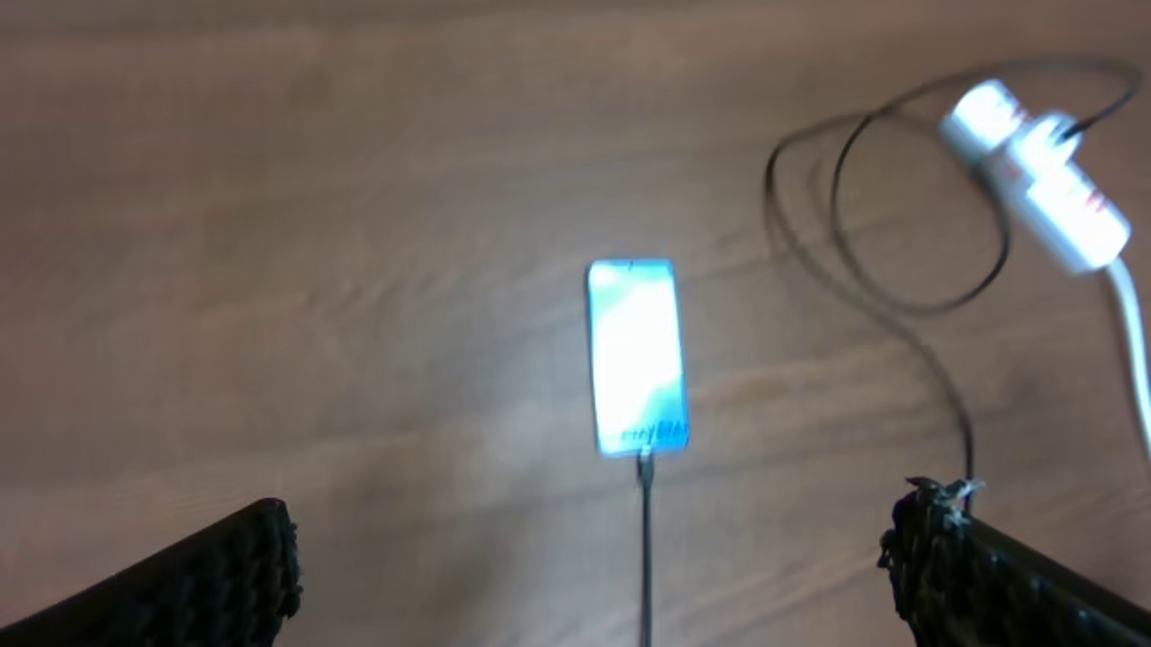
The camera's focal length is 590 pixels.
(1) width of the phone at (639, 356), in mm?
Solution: 77mm, roughly.
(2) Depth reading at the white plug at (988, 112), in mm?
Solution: 561mm, roughly.
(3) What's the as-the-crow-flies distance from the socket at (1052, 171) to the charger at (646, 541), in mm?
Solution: Straight line: 523mm.
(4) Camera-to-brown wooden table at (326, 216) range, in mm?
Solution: Close to 484mm.
